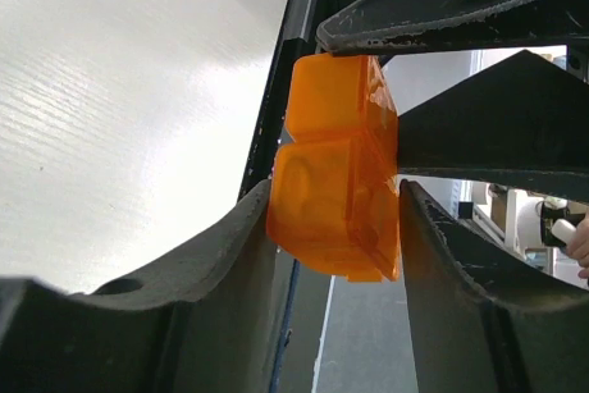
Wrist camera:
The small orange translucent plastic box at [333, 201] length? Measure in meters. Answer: 0.059 meters.
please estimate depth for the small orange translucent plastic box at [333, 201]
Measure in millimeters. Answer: 120 millimeters.
